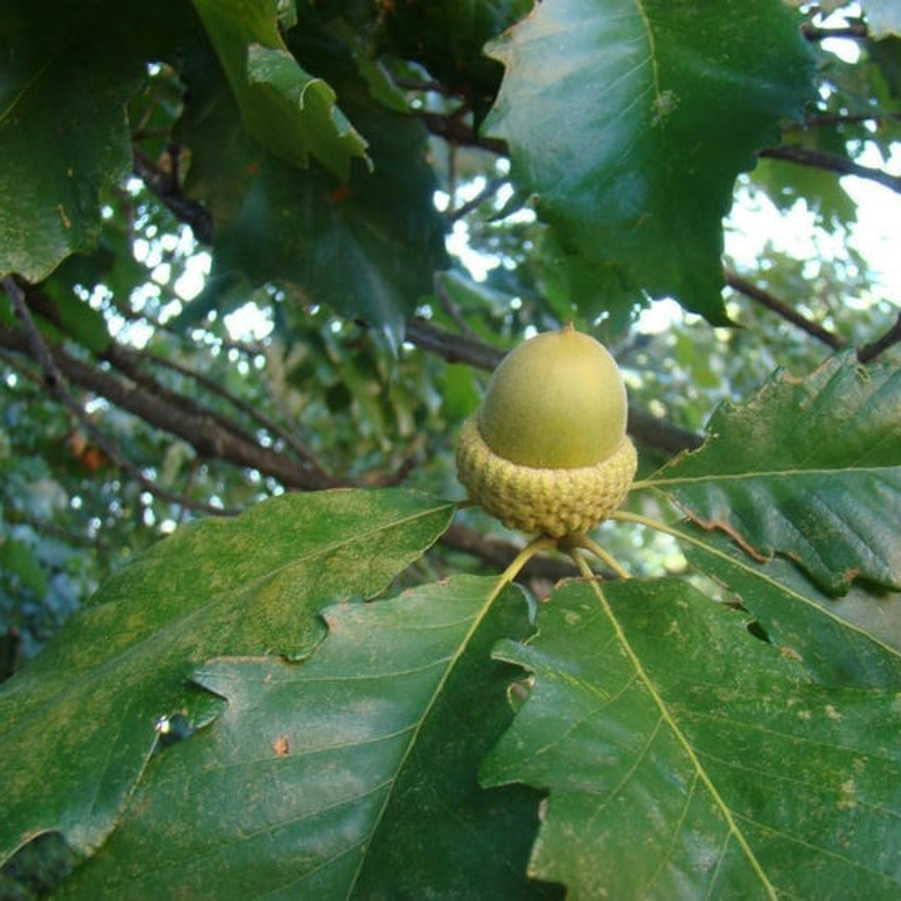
Question: Let me know the depth of the surface at (389,296).
Answer: 25.7 cm.

Question: Let me know the depth of the surface at (700,647).
Answer: 17.7 cm.

Question: Let me know the depth of the acorn cap.
Answer: 20.1 cm.

